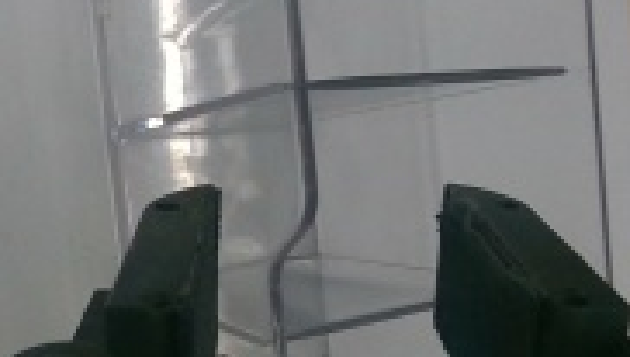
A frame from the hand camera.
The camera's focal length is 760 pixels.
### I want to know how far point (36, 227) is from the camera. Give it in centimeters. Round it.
19 centimeters, roughly.

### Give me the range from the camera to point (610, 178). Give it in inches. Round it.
Close to 12 inches.

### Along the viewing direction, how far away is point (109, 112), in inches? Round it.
Approximately 8 inches.

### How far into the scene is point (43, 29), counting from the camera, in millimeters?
About 188 millimeters.

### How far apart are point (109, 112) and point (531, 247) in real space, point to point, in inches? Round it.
Just about 5 inches.

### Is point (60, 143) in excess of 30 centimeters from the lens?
no

